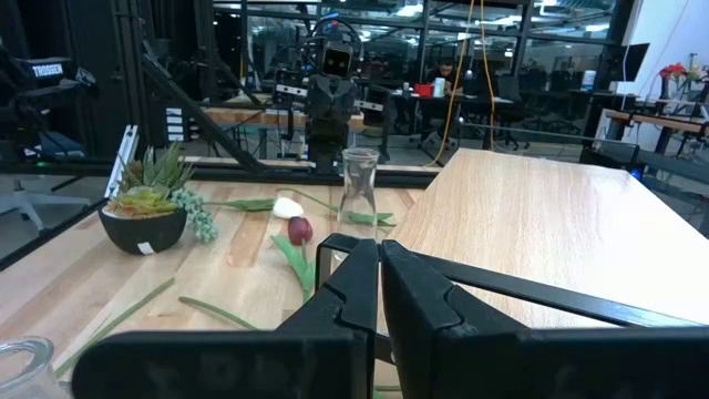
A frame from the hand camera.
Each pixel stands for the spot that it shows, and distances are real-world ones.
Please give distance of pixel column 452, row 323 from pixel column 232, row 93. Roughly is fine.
Approx. 2.15 metres.
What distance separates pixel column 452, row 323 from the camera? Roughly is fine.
Approx. 0.06 metres.
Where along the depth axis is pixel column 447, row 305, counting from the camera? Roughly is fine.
Approx. 0.07 metres.
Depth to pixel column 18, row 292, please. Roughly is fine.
Approx. 0.37 metres.
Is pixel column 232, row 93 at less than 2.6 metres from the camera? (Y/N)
Y.
